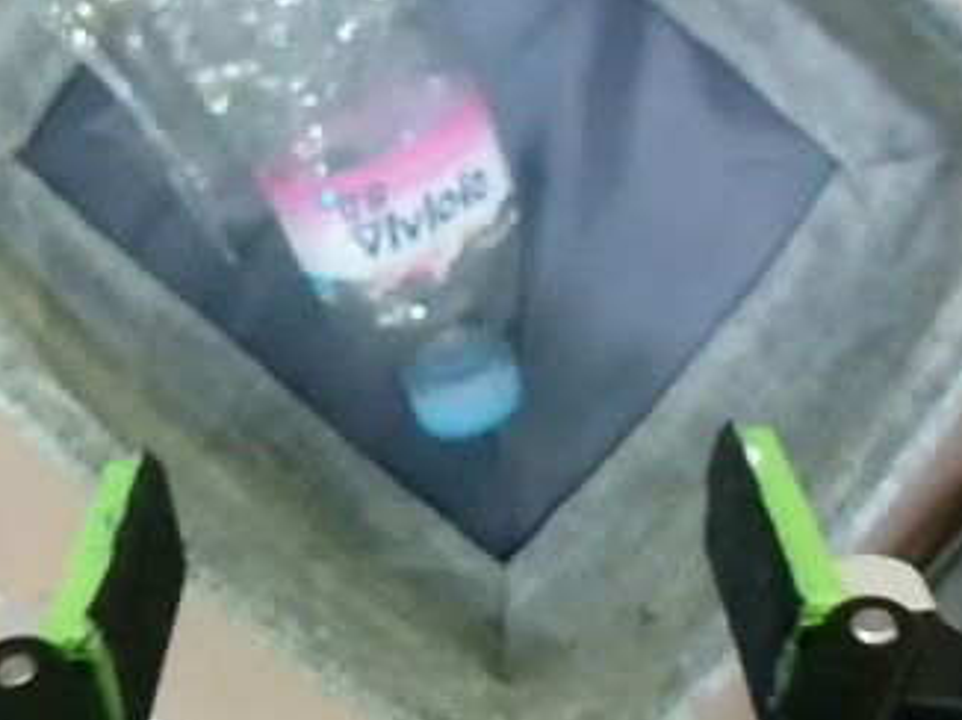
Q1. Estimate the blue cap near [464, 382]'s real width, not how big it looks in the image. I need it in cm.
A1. 3.0 cm

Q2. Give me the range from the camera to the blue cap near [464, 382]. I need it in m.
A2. 0.289 m

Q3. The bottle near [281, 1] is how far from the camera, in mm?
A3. 254 mm

